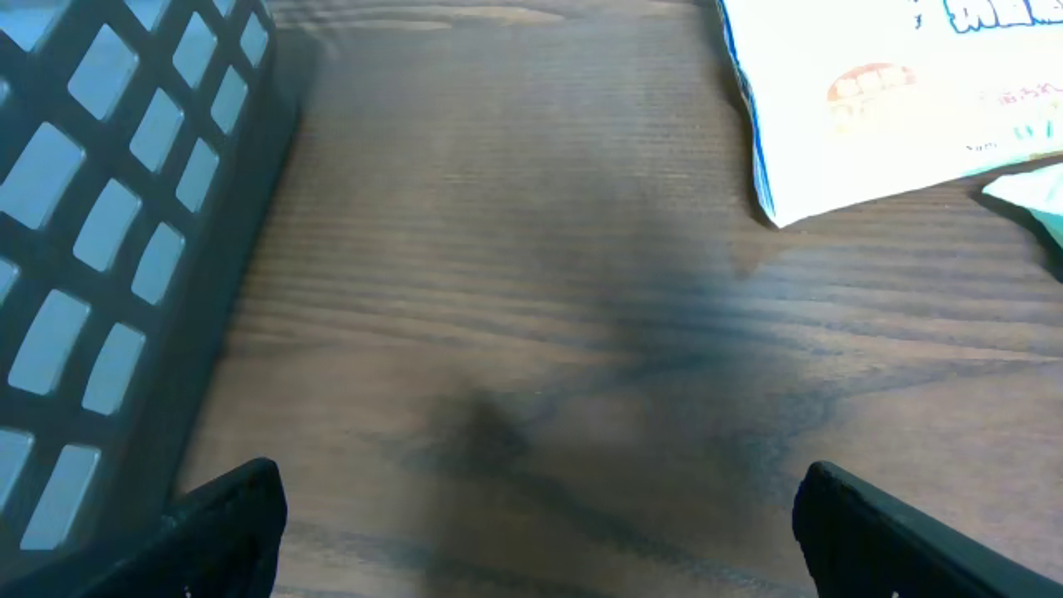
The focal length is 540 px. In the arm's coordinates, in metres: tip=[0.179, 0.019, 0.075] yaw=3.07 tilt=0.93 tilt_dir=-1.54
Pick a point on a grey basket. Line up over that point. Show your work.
Grey basket: at (150, 113)
Where the gripper would land: (567, 527)
Offset right in the picture ≈ -0.118 m
Offset up in the picture ≈ 0.109 m
Picture right, in the arm's axes = (cos(yaw), sin(yaw)) = (cos(3.07), sin(3.07)) = (-0.997, 0.072)
Picture up, in the arm's axes = (-sin(yaw), cos(yaw)) = (-0.072, -0.997)
Move = offset right × picture right + offset up × picture up = -0.118 × (-0.997, 0.072) + 0.109 × (-0.072, -0.997) = (0.110, -0.117) m
New position = tip + move = (0.179, 0.019) + (0.110, -0.117) = (0.289, -0.098) m
Length of the move = √(0.110² + (-0.117)²) = 0.161 m
Lined up before moving (within 0.02 m)? 0.161 ≥ 0.02, so no
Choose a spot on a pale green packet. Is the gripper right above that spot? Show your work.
Pale green packet: at (1032, 190)
Where the gripper would land: (567, 527)
Offset right in the picture ≈ 0.165 m
Offset up in the picture ≈ 0.106 m
Picture right, in the arm's axes = (cos(yaw), sin(yaw)) = (cos(3.07), sin(3.07)) = (-0.997, 0.072)
Picture up, in the arm's axes = (-sin(yaw), cos(yaw)) = (-0.072, -0.997)
Move = offset right × picture right + offset up × picture up = 0.165 × (-0.997, 0.072) + 0.106 × (-0.072, -0.997) = (-0.172, -0.094) m
New position = tip + move = (0.179, 0.019) + (-0.172, -0.094) = (0.007, -0.075) m
Length of the move = √((-0.172)² + (-0.094)²) = 0.196 m
Lined up (within 0.02 m)? 0.196 ≥ 0.02, so no
